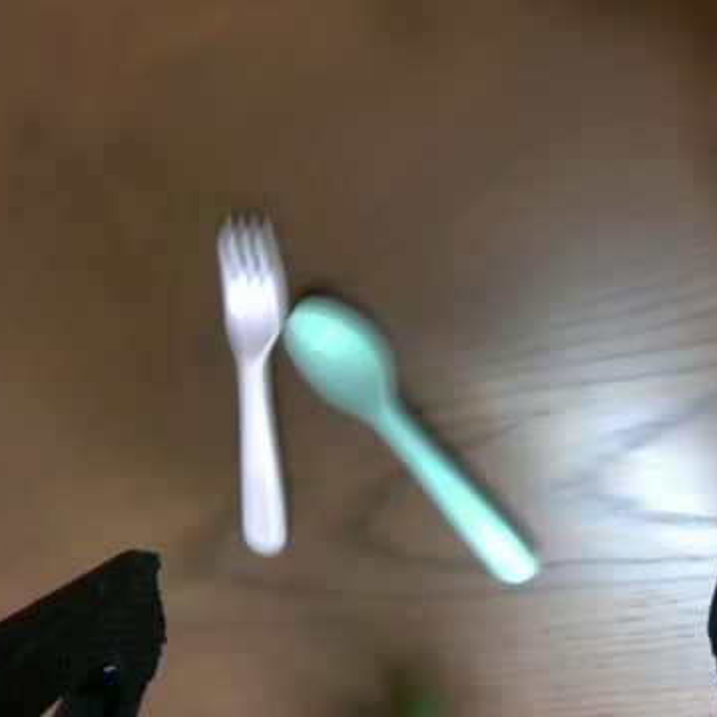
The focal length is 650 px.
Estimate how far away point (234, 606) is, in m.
0.344
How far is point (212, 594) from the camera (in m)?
0.344
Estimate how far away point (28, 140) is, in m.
0.276
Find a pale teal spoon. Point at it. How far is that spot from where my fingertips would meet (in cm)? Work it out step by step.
Where the fingertips would meet: at (421, 588), depth ≈ 9.5 cm
Pale teal spoon: at (335, 345), depth ≈ 27.7 cm
Forward = object depth - fingertip depth = 27.7 - 9.5 = 18.2 cm
Right of the fingertips ≈ -3.9 cm
Down from the fingertips ≈ -4.0 cm
Straight-line distance = √(forward² + right² + down²) = √(18.2² + (-3.9)² + (-4.0)²) = 19.0 cm
